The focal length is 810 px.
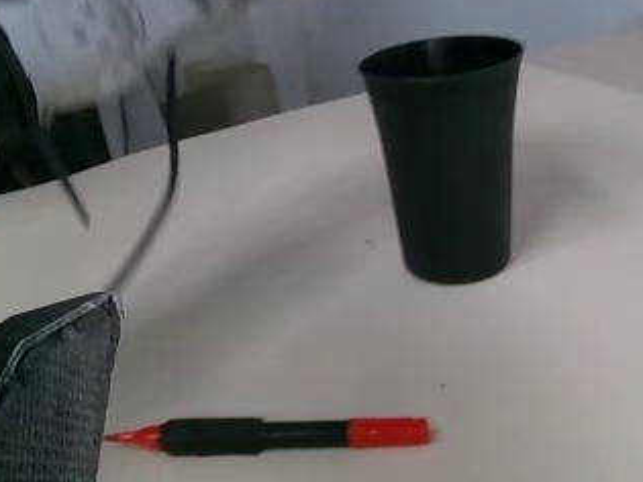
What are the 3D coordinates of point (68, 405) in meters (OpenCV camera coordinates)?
(-0.026, 0.017, 0.082)

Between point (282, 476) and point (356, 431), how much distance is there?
0.03m

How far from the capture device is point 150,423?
35.9cm

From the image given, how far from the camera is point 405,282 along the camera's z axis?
43.7cm

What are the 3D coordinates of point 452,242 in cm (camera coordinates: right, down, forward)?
(6.6, 0.1, 40.9)

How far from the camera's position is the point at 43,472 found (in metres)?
0.07

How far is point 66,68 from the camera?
0.34 m

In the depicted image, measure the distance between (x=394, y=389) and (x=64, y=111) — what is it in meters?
0.19

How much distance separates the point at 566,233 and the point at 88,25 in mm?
278

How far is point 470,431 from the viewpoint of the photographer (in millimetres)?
318

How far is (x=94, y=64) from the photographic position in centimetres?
34.6

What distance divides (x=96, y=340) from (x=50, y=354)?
0.02 metres

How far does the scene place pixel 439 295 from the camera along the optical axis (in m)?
0.42

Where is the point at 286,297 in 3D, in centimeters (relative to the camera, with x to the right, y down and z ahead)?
(-1.9, 3.1, 44.1)

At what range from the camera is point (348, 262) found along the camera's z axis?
0.47 metres

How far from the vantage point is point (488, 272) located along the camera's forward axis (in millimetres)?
425
